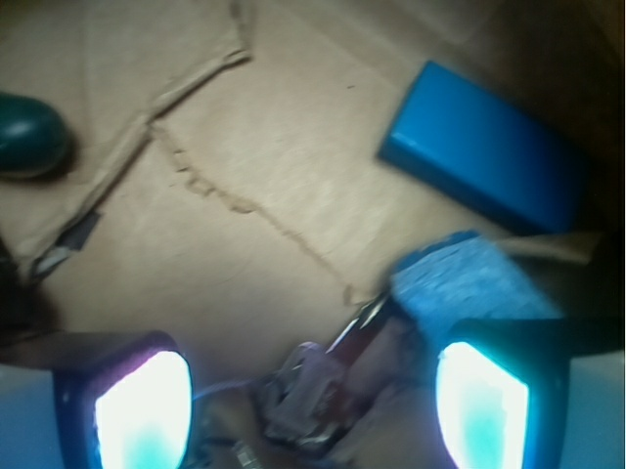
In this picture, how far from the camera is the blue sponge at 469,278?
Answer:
8.4 cm
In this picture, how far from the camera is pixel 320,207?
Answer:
11.1 cm
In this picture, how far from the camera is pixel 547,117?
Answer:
10.6 cm
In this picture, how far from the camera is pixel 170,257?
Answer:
10.6 cm
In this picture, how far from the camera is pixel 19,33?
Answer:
10.6 cm
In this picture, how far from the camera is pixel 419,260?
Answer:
9.1 cm
